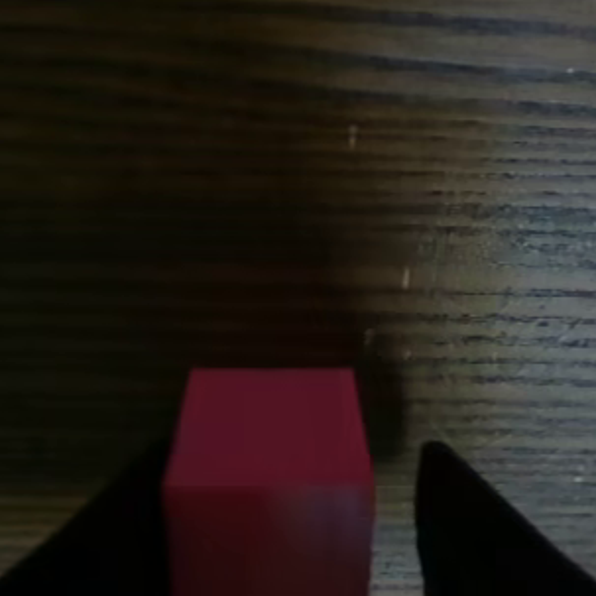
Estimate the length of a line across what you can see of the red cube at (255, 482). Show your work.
Actual size ≈ 2.5 cm
Endpoints: (166, 482), (372, 482)
Size in pixels = 372 − 166 = 206 px
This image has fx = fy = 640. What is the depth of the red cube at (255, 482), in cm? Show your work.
Depth = focal length × actual size ÷ size in pixels = 640 × 2.5 ÷ 206 = 7.8 cm
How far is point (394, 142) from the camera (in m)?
0.090
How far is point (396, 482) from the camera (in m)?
0.109
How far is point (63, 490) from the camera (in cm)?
10.8
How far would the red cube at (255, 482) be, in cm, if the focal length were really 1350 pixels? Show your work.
Depth = focal length × actual size ÷ size in pixels = 1350 × 2.5 ÷ 206 = 16.4 cm
